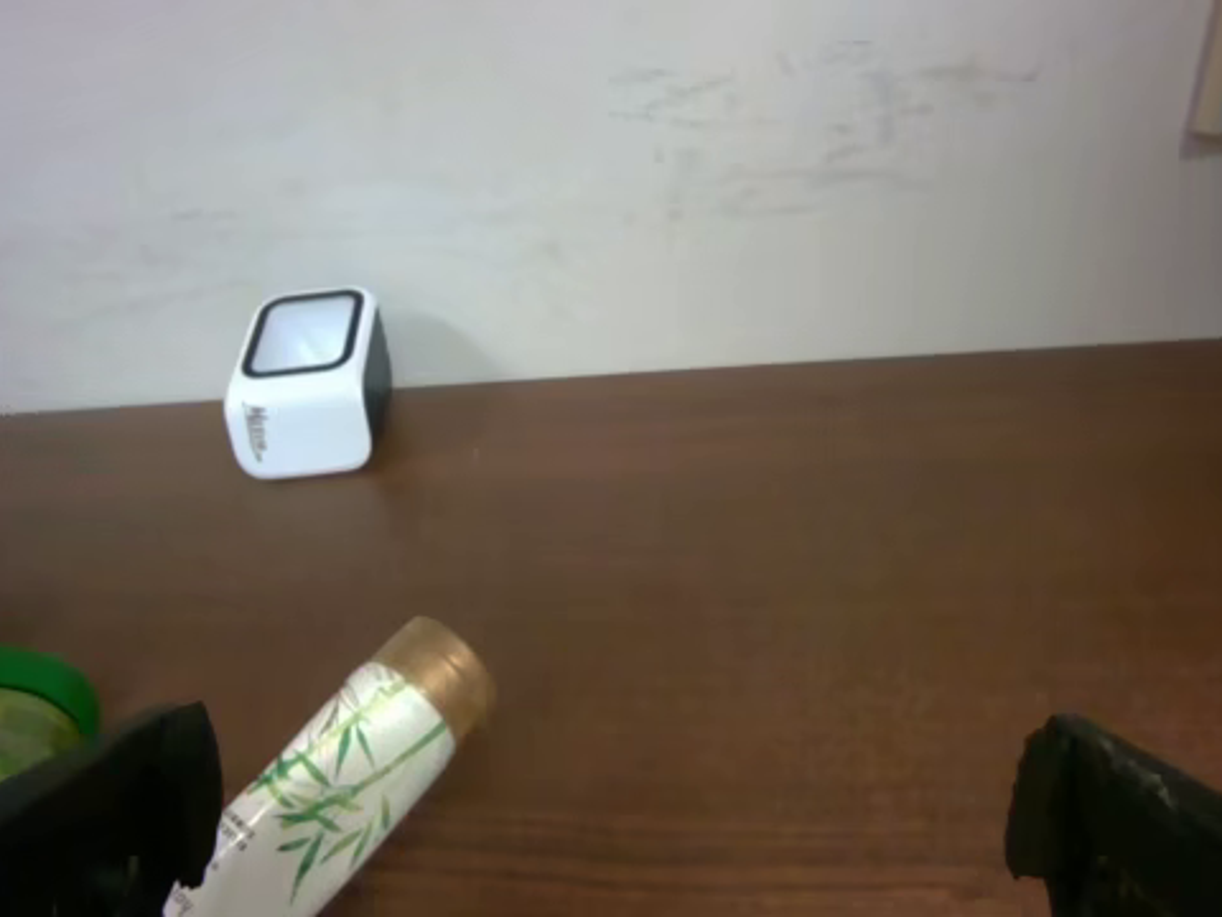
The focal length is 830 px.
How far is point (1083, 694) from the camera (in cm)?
31.7
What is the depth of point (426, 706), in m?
0.292
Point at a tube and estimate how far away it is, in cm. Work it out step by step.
Position in the image: (311, 818)
Edges: (284, 751), (381, 841)
Span in the image = sqrt((381 - 284)**2 + (841 - 751)**2) = 132 px
Real span ~ 4.4 cm
Distance from the camera = focal length * real span / span in the image = 830 * 4.4 / 132 = 27.7 cm
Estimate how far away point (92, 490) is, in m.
0.558
